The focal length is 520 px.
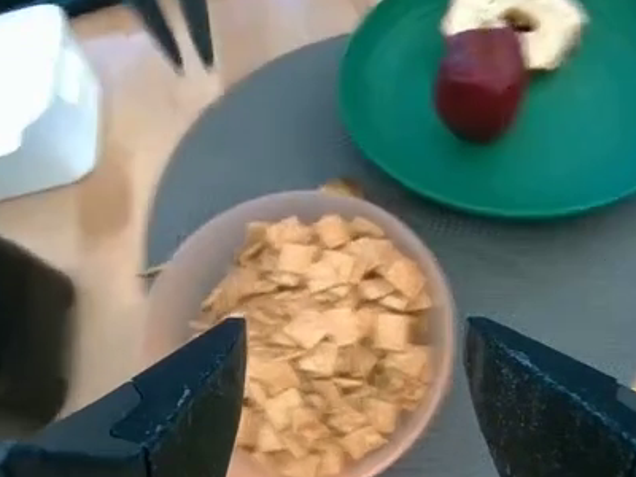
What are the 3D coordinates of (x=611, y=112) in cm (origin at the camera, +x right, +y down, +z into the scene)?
(21.4, -9.2, 38.1)

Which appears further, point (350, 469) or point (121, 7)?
point (121, 7)

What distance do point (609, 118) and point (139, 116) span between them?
38.5 cm

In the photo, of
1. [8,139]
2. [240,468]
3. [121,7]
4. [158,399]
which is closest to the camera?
[158,399]

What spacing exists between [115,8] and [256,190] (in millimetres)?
303

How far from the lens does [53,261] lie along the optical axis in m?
0.403

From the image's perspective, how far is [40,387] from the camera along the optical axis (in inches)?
12.80

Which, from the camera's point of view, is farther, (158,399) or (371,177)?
(371,177)

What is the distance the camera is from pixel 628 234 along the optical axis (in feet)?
1.123

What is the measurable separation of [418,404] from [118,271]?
0.246 metres

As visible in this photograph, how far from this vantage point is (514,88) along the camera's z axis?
0.334 metres

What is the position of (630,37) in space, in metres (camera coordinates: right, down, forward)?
(0.238, -0.154, 0.398)

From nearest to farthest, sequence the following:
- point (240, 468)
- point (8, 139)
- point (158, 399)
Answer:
1. point (158, 399)
2. point (240, 468)
3. point (8, 139)

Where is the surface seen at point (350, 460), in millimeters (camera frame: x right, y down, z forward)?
(17, 119, 275)

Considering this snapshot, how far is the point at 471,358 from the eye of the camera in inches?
4.04

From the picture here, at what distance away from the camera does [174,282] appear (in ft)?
0.996

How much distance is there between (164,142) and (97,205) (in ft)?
0.258

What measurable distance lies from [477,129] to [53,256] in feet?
1.111

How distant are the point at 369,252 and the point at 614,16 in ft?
0.956

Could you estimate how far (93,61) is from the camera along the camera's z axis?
51.1cm

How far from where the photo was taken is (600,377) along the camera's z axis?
0.255 feet

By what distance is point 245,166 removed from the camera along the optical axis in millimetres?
415

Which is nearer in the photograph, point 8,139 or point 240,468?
point 240,468
